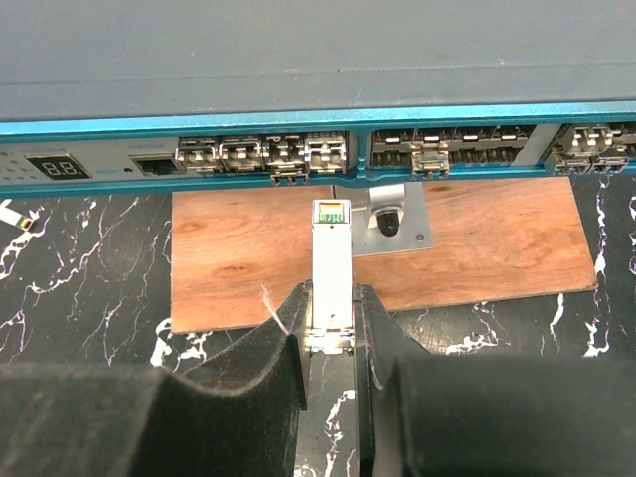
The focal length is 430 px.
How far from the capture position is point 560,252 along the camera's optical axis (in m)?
0.43

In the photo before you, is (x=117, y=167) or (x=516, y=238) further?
(x=516, y=238)

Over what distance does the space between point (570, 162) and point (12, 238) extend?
21.02 inches

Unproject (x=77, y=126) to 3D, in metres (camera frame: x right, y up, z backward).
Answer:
(-0.076, 0.035, -0.143)

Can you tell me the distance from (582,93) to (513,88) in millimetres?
24

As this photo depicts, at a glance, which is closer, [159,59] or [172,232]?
[159,59]

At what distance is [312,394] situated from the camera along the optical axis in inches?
16.51

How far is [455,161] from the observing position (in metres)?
0.17

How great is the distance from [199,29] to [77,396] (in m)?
0.15

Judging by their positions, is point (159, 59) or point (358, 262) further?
point (358, 262)

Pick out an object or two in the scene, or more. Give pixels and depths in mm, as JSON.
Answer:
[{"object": "sockets", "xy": [263, 154], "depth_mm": 147}, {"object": "plug", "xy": [331, 258], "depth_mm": 144}]

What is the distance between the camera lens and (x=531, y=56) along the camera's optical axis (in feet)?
0.47

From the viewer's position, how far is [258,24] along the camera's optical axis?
156 millimetres

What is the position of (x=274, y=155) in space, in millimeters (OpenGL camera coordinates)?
(-15, 29, -153)

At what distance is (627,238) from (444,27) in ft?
1.40

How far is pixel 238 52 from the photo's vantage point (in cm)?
15.2

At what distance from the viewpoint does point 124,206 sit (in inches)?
19.29

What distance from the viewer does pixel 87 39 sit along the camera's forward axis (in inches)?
6.22
